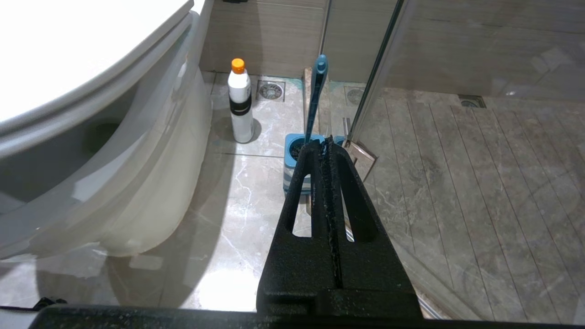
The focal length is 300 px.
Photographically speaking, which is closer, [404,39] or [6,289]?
[404,39]

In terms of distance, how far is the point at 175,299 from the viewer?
656 mm

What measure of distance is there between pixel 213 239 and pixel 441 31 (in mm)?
641

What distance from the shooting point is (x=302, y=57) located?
3.263 ft

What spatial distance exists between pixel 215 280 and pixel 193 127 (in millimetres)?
374

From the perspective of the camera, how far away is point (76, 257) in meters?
0.684

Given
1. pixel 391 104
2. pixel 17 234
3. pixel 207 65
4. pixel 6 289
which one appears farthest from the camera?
pixel 207 65

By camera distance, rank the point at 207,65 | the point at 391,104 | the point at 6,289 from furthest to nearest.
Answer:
the point at 207,65, the point at 6,289, the point at 391,104

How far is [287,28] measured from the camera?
90.7 cm

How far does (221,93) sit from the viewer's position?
988 millimetres

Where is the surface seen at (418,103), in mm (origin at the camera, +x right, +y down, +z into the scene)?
(165, -84, 387)

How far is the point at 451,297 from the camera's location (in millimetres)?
683

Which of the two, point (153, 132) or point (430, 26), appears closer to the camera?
point (430, 26)

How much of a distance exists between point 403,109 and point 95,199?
0.418m

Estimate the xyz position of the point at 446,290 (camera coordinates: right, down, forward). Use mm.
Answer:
(364, 296, 690)

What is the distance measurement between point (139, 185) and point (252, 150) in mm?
447

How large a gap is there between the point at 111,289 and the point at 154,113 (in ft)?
1.568

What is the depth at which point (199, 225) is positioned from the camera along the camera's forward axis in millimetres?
747

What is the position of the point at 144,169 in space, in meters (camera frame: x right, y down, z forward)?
(-0.229, 0.004, 0.449)

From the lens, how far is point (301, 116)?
968 millimetres

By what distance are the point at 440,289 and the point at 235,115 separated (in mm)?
671

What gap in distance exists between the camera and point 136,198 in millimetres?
519
